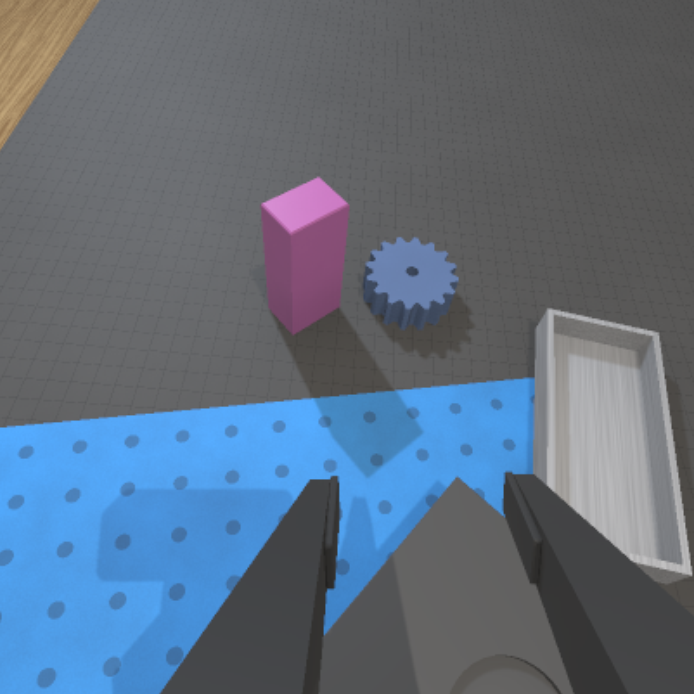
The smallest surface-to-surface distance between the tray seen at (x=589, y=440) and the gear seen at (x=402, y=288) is 5.2cm.
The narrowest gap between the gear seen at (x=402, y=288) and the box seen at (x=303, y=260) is 1.5cm.
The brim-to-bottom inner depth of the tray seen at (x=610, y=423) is 1.6cm.
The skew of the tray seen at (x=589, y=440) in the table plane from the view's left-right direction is 78 degrees.
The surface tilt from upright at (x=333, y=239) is 0 degrees.
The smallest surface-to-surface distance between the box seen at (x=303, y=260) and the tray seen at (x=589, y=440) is 11.5cm.
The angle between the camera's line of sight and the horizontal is 58 degrees.
